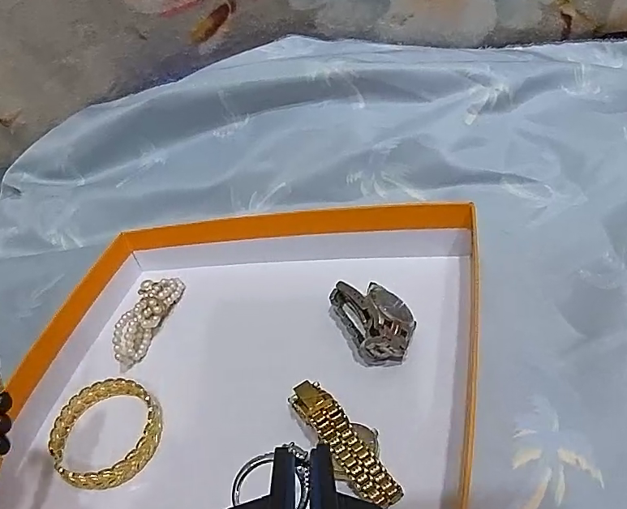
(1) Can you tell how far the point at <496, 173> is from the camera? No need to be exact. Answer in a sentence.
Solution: The point at <496, 173> is at a depth of 29 centimetres.
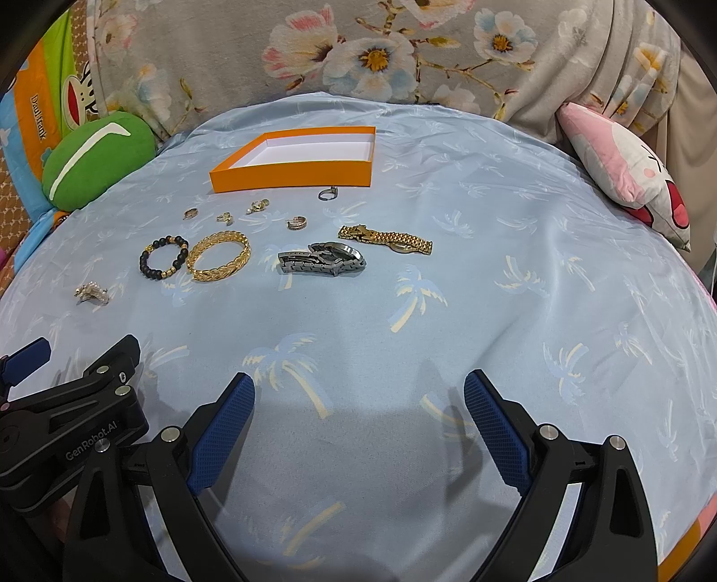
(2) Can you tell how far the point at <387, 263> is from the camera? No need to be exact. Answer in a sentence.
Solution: The point at <387, 263> is at a depth of 20 centimetres.
